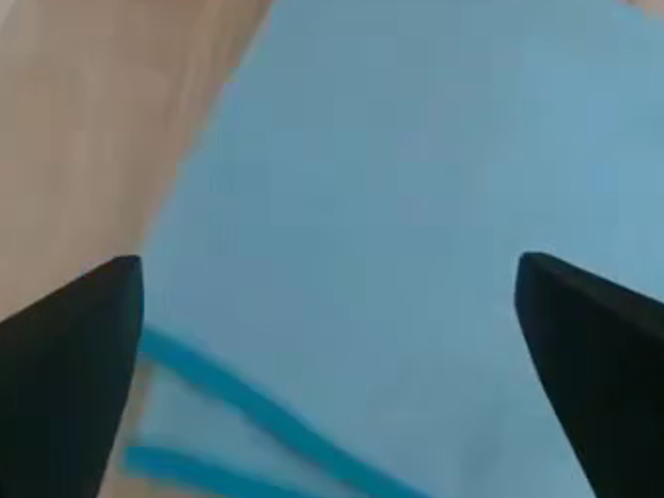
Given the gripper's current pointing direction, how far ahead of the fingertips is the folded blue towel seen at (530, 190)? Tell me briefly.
About 8.3 centimetres along the axis.
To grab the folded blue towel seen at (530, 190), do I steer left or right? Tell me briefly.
Going by the photo, right.
